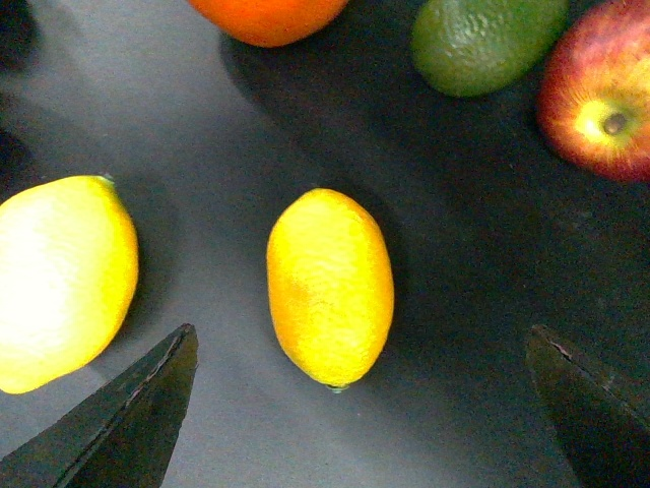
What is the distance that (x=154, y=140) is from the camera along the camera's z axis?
21.7cm

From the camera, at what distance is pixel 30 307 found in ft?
0.48

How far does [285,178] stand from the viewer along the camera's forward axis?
212 millimetres

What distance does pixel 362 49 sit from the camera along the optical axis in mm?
222

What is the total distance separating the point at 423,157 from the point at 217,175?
0.11 m

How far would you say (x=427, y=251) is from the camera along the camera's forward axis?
0.662ft

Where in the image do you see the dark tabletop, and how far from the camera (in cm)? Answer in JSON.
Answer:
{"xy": [203, 153], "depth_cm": 21.5}

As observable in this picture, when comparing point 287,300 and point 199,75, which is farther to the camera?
point 199,75

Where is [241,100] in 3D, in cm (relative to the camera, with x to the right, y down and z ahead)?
(-4.6, -8.1, 22.0)

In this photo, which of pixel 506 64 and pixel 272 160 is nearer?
pixel 506 64

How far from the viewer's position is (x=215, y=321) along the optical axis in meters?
0.20

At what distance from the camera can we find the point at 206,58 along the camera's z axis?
0.22 meters

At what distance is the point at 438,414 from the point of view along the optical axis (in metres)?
0.19

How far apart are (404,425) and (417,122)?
152mm

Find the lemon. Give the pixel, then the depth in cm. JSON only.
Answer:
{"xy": [331, 288], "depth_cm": 15.2}

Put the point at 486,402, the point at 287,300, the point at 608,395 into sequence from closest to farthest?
the point at 608,395
the point at 287,300
the point at 486,402

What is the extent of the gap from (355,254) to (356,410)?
0.08 meters

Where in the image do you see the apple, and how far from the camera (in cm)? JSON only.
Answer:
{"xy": [599, 90], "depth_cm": 15.9}

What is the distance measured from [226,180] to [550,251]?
16.8 cm

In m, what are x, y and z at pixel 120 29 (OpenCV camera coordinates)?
(-0.117, -0.125, 0.228)
